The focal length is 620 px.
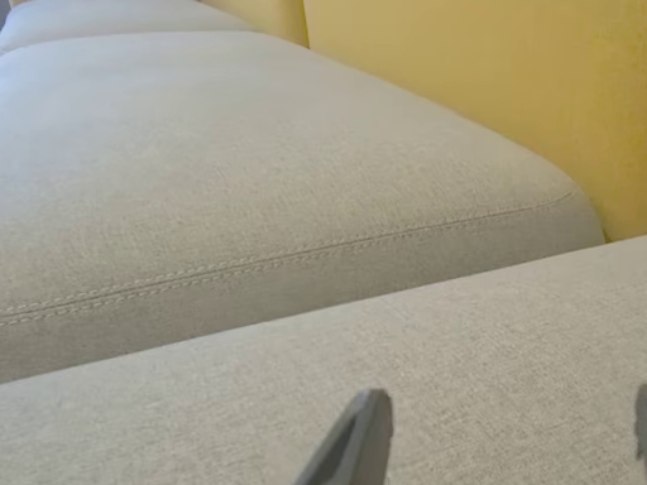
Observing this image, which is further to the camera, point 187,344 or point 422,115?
point 422,115

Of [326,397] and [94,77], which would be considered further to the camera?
[94,77]

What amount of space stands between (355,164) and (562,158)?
240mm

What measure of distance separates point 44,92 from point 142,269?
50.6 centimetres

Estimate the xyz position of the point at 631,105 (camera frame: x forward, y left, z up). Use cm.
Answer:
(53.9, -27.4, 13.1)

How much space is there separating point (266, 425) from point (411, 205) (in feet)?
1.026

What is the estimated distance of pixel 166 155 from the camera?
0.580 m

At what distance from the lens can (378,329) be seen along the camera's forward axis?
0.277 metres

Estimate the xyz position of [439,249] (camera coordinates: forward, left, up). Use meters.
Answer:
(0.487, -0.088, -0.004)

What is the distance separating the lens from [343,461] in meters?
0.086

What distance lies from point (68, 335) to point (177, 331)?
60mm

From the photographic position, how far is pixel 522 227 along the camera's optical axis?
0.512 meters

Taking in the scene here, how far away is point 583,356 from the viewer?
0.221 meters

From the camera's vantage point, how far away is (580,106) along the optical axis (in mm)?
602

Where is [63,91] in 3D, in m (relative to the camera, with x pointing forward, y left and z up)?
(0.864, 0.290, 0.169)

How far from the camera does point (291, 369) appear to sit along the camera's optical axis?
252 millimetres

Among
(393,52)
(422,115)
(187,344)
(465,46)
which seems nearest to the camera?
(187,344)

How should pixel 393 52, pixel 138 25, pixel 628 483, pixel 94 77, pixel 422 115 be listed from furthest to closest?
pixel 138 25, pixel 393 52, pixel 94 77, pixel 422 115, pixel 628 483

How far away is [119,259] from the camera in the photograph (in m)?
0.456

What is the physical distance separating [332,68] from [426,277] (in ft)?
1.977

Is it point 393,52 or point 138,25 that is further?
point 138,25

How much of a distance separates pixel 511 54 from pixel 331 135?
0.835 ft

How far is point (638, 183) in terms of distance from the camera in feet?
1.801
